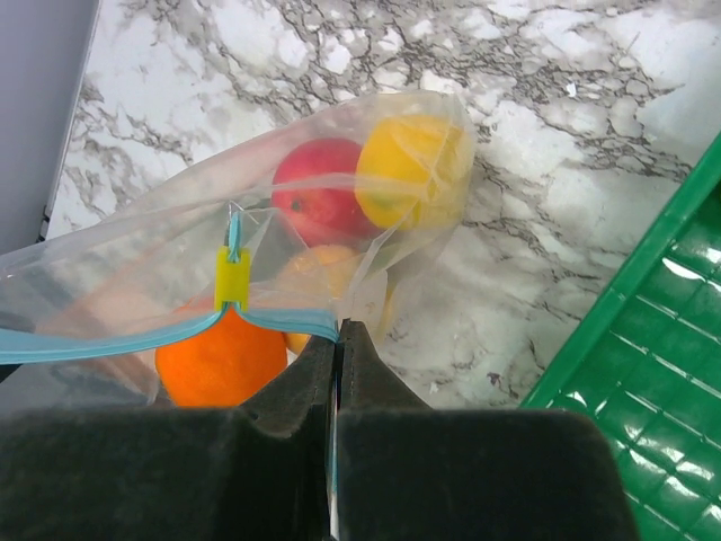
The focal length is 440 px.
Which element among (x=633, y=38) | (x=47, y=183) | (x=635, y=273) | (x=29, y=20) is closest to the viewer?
(x=635, y=273)

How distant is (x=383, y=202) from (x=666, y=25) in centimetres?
19.3

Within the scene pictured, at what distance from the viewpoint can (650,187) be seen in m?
0.26

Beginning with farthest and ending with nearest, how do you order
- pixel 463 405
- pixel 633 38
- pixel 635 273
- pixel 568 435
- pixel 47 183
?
pixel 47 183, pixel 463 405, pixel 633 38, pixel 635 273, pixel 568 435

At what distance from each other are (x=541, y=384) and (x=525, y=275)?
0.274ft

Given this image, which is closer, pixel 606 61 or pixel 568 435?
pixel 568 435

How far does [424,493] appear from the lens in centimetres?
2.9

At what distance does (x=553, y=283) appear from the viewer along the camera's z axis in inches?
11.44

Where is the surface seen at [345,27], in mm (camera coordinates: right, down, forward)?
(-14, -189, 337)

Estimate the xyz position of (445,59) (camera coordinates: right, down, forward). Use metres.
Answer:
(0.057, -0.150, 0.307)

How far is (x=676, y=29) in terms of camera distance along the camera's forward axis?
0.25 metres

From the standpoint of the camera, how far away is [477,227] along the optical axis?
1.013 feet

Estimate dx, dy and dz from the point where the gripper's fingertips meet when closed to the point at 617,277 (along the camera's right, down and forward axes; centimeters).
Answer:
(13.4, -1.7, 7.1)

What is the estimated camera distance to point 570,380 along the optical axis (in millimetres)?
288

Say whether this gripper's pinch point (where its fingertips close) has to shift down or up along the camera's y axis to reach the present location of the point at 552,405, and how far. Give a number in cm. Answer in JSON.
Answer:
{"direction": "down", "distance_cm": 6.9}

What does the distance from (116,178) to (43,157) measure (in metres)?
0.16

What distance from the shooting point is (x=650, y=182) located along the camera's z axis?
261 mm

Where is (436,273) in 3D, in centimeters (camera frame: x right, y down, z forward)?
(5.3, 0.0, 32.5)

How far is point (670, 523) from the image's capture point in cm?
27.1

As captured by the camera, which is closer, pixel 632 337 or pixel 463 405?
pixel 632 337

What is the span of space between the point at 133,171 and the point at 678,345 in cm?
49.2

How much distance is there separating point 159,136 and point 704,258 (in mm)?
457

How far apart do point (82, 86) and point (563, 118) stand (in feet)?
1.61

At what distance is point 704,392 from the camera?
0.844 feet

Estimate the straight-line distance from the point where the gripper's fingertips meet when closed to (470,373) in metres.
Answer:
0.20

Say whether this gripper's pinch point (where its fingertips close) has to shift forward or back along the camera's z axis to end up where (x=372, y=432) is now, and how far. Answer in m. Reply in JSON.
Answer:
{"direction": "back", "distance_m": 0.117}

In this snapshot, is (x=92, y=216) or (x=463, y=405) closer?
(x=463, y=405)
